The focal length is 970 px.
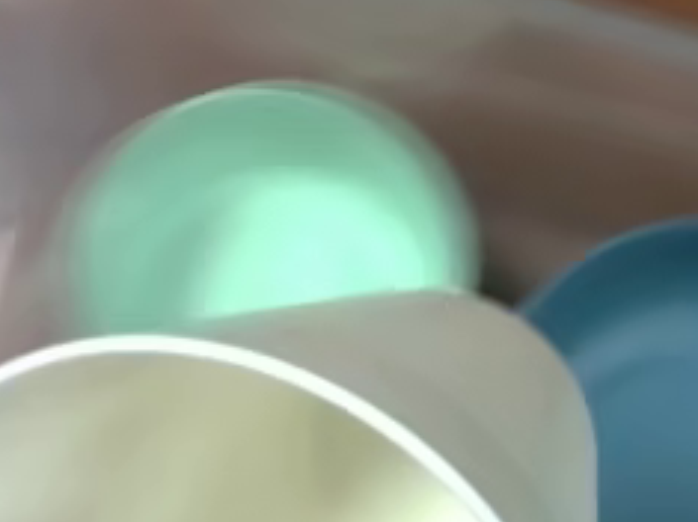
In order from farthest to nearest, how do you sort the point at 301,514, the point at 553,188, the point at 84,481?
the point at 553,188
the point at 301,514
the point at 84,481

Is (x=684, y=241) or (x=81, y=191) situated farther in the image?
(x=81, y=191)

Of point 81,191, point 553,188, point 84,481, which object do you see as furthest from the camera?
point 81,191

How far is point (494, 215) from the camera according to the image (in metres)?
0.391

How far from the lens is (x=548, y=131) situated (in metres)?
0.324

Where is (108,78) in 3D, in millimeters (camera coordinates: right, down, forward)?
(-89, -70, 409)

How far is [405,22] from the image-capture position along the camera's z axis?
28.9cm

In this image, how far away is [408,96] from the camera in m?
0.327

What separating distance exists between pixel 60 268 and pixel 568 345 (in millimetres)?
191

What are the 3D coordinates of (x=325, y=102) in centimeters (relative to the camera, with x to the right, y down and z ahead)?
(-0.6, -5.1, 32.7)

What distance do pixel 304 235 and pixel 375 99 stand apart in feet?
0.195

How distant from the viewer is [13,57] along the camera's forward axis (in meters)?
0.299

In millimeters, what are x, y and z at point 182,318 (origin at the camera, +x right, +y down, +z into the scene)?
(-56, 21, 361)

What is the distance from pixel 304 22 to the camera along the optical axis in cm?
30.5

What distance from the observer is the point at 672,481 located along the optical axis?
338 mm

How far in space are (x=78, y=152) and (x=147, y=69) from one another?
2.48 inches

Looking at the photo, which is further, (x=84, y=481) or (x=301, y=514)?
(x=301, y=514)

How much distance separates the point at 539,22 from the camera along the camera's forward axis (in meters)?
0.273

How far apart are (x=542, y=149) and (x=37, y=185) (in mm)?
191

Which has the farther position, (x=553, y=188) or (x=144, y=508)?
(x=553, y=188)

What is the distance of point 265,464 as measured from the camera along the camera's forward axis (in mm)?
161

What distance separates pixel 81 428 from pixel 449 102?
0.709 feet

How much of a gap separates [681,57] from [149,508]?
7.80 inches
